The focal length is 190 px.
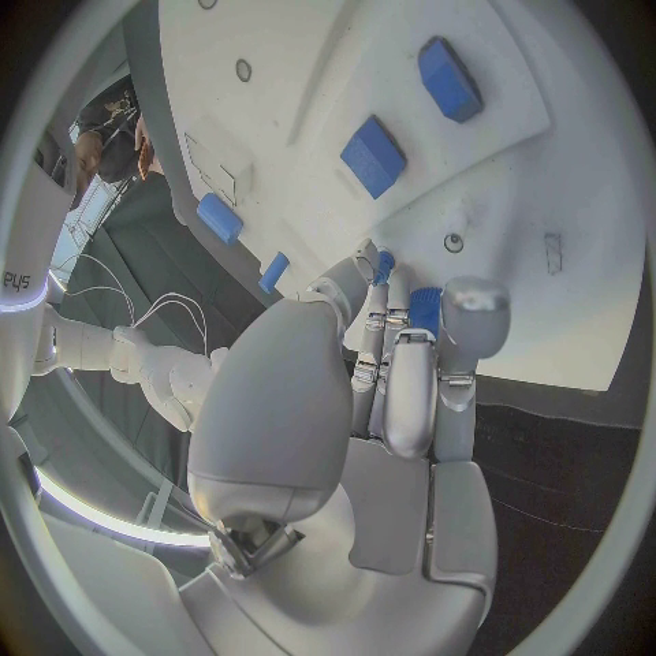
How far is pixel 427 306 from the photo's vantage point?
0.392 ft

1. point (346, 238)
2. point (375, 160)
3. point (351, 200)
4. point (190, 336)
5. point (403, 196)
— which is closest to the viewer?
point (375, 160)

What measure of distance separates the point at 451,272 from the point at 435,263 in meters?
0.012

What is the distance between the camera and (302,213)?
139 millimetres

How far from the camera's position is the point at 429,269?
110mm

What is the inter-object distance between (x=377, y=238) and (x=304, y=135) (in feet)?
0.231

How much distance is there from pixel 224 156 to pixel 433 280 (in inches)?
7.03

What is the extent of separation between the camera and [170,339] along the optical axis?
91.0cm

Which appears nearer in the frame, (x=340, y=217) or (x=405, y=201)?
(x=405, y=201)

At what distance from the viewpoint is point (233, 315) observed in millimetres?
1107

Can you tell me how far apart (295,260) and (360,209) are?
11.1cm

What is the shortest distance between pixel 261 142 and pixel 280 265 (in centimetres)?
10.4

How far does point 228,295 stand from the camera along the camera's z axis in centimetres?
109.3

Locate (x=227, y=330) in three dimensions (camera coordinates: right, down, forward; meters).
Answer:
(-0.685, 0.003, 1.098)

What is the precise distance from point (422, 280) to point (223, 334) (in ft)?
4.077

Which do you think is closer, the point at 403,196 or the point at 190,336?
the point at 403,196

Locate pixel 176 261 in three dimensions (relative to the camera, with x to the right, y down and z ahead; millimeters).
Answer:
(-1026, -359, 937)

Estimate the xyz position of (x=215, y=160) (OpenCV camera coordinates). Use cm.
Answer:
(-9.6, -11.1, 11.0)

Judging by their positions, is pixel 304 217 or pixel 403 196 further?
pixel 304 217

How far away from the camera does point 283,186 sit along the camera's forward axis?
12.6 centimetres

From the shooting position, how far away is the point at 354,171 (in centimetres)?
6.4

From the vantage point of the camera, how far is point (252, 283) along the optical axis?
1.683 ft

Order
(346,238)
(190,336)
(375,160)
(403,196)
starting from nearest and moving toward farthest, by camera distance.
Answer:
(375,160)
(403,196)
(346,238)
(190,336)
